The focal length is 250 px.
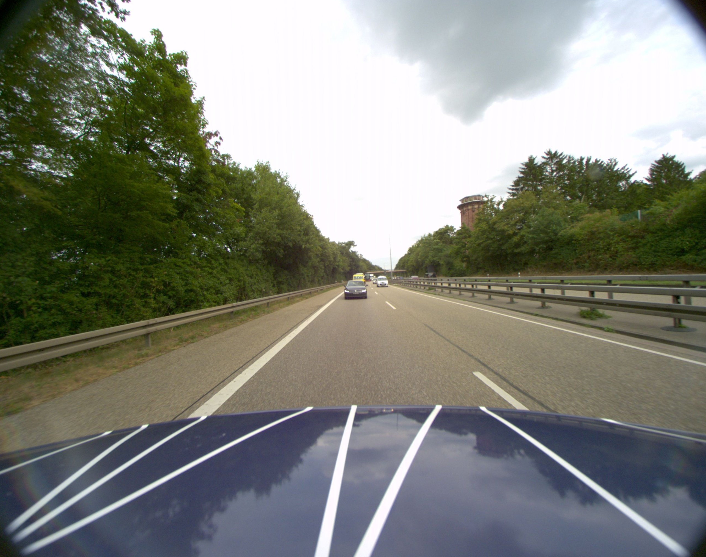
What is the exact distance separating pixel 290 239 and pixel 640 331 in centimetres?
2211

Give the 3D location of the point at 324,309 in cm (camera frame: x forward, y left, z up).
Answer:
(1384, 159, -173)

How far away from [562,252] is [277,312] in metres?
33.8

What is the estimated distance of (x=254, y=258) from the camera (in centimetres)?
1950

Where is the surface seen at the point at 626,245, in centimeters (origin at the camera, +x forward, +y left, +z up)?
(2251, -2470, 295)

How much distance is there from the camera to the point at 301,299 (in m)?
20.1

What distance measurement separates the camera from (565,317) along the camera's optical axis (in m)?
8.09

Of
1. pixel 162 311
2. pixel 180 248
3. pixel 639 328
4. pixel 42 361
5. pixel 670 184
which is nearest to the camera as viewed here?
pixel 42 361

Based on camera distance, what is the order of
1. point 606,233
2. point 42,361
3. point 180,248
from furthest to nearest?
point 606,233, point 180,248, point 42,361

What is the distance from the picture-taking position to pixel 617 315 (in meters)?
6.52

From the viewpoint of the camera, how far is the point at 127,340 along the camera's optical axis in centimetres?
537

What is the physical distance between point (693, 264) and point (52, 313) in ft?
111

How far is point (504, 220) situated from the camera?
126 ft

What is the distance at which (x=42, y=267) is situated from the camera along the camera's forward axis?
6497 millimetres

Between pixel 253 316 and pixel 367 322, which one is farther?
pixel 253 316

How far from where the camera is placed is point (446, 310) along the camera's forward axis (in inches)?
438

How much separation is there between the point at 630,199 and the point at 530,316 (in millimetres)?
55251

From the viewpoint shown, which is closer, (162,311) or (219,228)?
(162,311)

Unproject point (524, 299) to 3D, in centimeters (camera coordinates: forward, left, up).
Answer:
(1020, -701, -87)

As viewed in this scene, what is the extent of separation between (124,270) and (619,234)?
36.5 meters

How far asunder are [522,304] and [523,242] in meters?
33.3

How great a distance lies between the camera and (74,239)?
747 cm

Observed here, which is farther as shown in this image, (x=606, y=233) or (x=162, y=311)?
(x=606, y=233)
